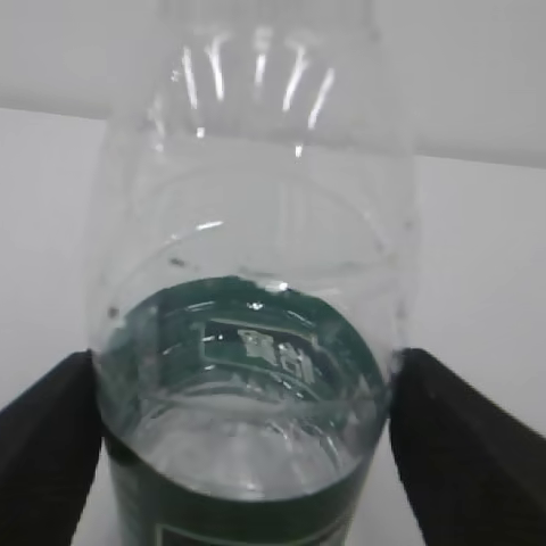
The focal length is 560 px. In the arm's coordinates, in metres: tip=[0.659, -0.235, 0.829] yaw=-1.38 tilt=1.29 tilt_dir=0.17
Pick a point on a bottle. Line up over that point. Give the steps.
Bottle: at (261, 139)
Spot straight below the gripper: (224, 526)
Error right in the image ≈ 0.024 m
Error up in the image ≈ 0.282 m
Image right, in the arm's axes = (cos(yaw), sin(yaw)) = (cos(-1.38), sin(-1.38)) = (0.190, -0.982)
Image up, in the arm's axes = (-sin(yaw), cos(yaw)) = (0.982, 0.190)
Move = error right × image right + error up × image up = 0.024 × (0.190, -0.982) + 0.282 × (0.982, 0.190) = (0.281, 0.030) m
New position = tip + move = (0.659, -0.235) + (0.281, 0.030) = (0.940, -0.205) m
Distance to move = √(0.281² + 0.030²) = 0.283 m
Already lined up (within 0.02 m)? 0.283 ≥ 0.02, so no
